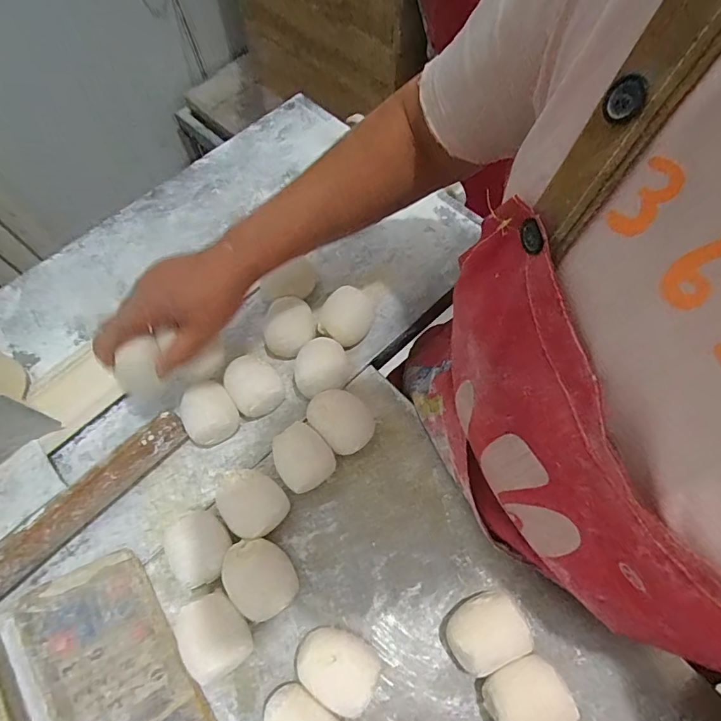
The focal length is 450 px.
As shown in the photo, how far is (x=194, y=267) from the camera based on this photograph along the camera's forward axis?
1.206 feet

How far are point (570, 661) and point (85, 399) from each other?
1.753ft

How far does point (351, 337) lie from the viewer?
1.620 ft

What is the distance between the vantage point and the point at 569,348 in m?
0.239

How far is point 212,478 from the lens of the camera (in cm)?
45.3

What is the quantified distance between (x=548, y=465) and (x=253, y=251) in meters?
0.282

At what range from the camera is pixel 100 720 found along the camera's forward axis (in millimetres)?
327

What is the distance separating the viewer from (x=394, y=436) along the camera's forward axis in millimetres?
462

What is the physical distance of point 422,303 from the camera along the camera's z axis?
52.2 cm

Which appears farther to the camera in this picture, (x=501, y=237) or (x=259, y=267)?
(x=259, y=267)

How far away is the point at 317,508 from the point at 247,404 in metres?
0.123

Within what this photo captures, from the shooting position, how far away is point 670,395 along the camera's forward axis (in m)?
0.208

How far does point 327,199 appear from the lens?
39.2cm

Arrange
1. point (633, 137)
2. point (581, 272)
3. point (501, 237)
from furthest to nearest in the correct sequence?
point (501, 237)
point (581, 272)
point (633, 137)

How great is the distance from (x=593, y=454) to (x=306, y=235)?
285 millimetres

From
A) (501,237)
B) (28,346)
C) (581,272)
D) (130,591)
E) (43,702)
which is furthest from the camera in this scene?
(28,346)

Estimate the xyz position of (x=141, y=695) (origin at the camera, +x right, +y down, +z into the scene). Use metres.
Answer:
(-0.169, 0.260, 0.348)

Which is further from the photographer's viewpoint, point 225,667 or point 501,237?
point 225,667

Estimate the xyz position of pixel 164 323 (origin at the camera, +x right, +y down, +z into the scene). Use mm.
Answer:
(-165, -31, 378)

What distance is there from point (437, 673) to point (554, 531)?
176 mm

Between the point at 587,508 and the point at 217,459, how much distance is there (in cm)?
34.0

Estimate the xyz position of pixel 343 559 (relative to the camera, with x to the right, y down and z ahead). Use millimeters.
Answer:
(-15, 183, 415)
